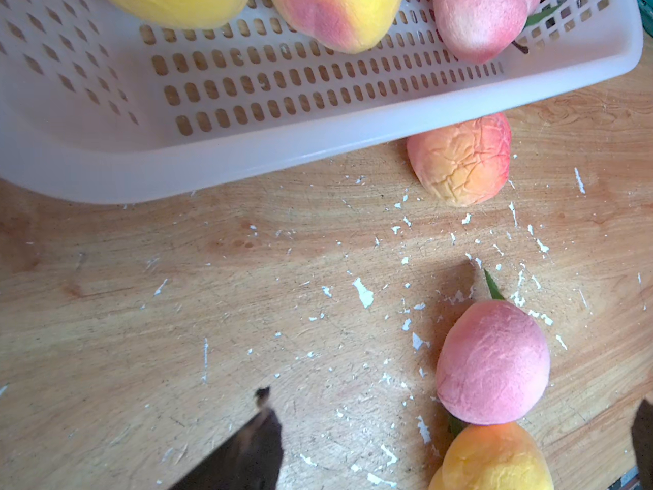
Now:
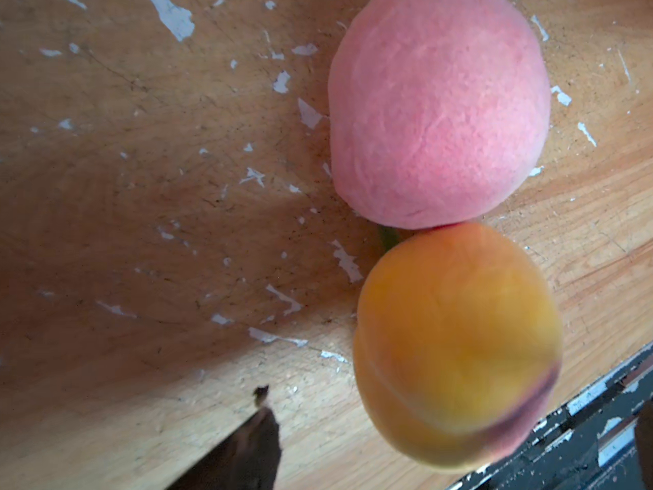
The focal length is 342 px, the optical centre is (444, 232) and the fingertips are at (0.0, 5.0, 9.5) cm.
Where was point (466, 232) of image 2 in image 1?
[506, 428]
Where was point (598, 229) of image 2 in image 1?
[568, 405]
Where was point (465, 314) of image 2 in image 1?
[509, 480]
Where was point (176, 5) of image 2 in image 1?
[367, 290]
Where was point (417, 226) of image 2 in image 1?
[480, 423]
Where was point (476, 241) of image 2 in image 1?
[512, 435]
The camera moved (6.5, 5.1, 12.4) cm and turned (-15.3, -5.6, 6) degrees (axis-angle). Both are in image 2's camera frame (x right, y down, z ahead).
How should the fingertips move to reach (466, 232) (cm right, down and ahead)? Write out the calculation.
In image 1: (506, 428)
Lens distortion: small, but non-square pixels can throw off triangulation
Estimated depth ≈ 11.6 cm
Right of the camera = (x − centre x) × depth / focal length = (466 − 444) × 11.6 / 342 = 0.7 cm
Down from the camera = (y − centre y) × depth / focal length = (232 − 232) × 11.6 / 342 = 0.0 cm
Offset = (right, down, depth) − fingertips = (0.7, 0.0, 11.6) − (0.0, 5.0, 9.5) = (0.7, -5.0, 2.1) cm
Would closing now pinch that exact spot? no
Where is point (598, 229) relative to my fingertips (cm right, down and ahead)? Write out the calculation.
In image 1: (568, 405)
Lens distortion: small, but non-square pixels can throw off triangulation
Estimated depth ≈ 21.6 cm
Right of the camera = (x − centre x) × depth / focal length = (598 − 444) × 21.6 / 342 = 9.7 cm
Down from the camera = (y − centre y) × depth / focal length = (229 − 232) × 21.6 / 342 = -0.2 cm
Offset = (right, down, depth) − fingertips = (9.7, -0.2, 21.6) − (0.0, 5.0, 9.5) = (9.7, -5.2, 12.1) cm
Would closing now pinch that exact spot? no
